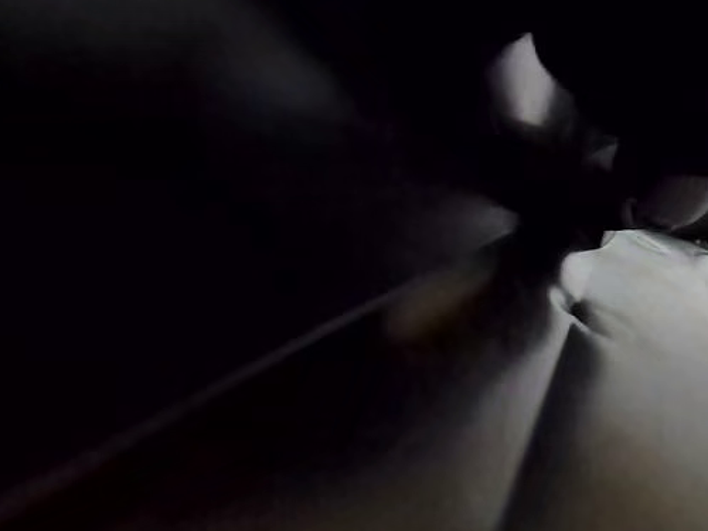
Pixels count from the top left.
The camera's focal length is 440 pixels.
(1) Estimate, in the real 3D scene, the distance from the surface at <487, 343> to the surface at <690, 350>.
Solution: About 5.2 centimeters, straight-line.
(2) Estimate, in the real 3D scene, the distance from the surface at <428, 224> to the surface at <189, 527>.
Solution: About 5.0 centimeters, straight-line.
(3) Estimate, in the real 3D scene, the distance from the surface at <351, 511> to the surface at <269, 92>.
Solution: About 4.5 centimeters, straight-line.
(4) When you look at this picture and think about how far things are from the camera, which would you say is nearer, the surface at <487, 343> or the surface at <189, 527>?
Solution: the surface at <189, 527>
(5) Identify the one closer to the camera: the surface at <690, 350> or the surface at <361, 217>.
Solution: the surface at <361, 217>
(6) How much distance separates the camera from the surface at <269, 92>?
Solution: Maybe 5.2 centimeters.
